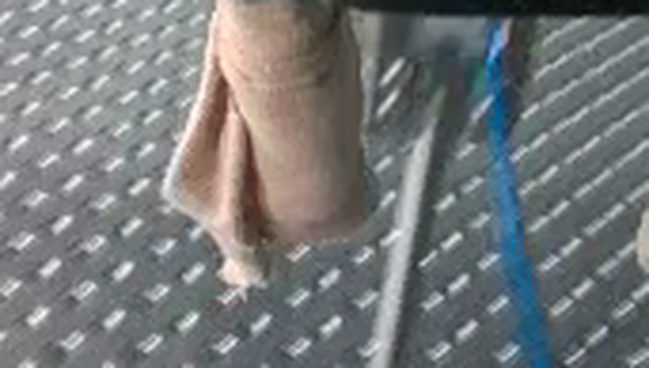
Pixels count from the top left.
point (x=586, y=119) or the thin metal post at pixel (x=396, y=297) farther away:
point (x=586, y=119)
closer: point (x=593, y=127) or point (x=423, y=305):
point (x=423, y=305)
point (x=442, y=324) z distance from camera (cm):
33.8
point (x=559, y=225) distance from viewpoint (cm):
38.0
